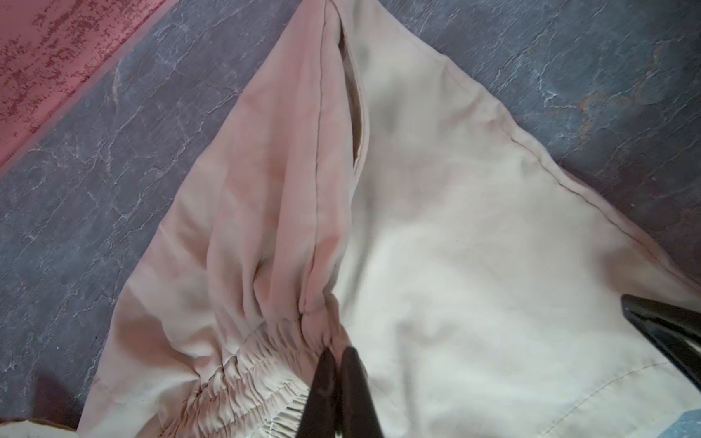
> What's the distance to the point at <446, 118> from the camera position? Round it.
approx. 0.20 m
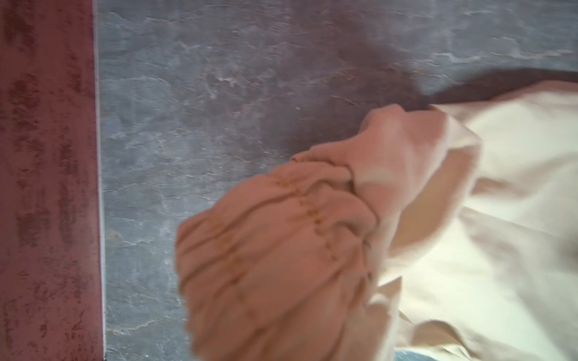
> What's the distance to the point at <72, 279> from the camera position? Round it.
approx. 0.30 m
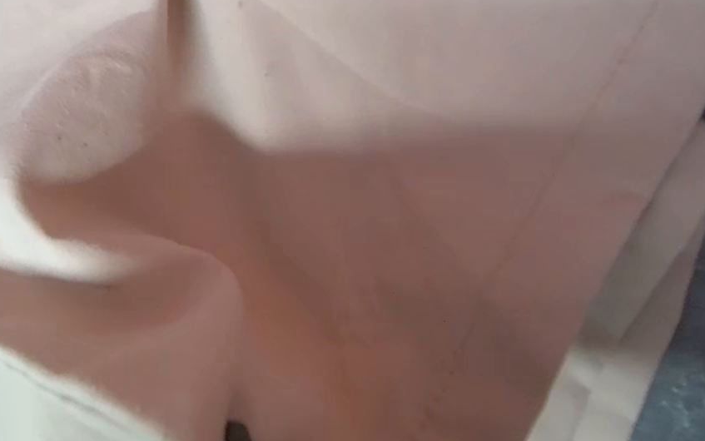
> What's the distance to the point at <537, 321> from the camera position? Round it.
approx. 0.18 m
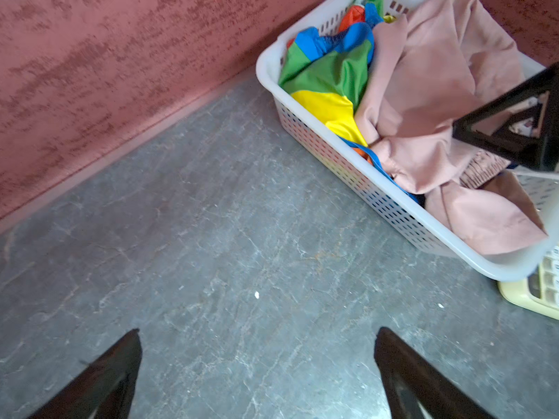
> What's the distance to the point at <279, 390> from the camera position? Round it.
approx. 0.27 m
